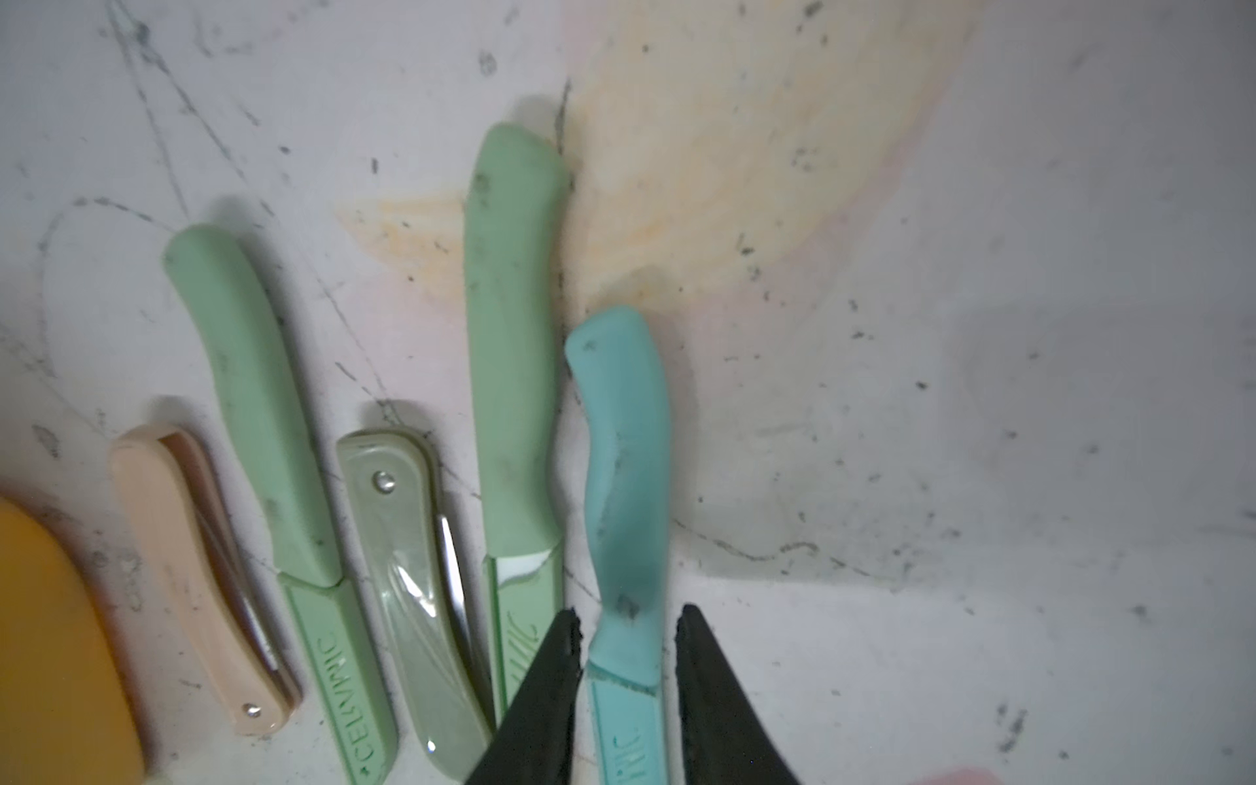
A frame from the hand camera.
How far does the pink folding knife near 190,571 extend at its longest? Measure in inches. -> It's 3.9 inches long.
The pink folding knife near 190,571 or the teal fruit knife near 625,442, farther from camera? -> The pink folding knife, I'd say.
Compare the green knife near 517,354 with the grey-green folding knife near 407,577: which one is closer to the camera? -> Closer: the green knife
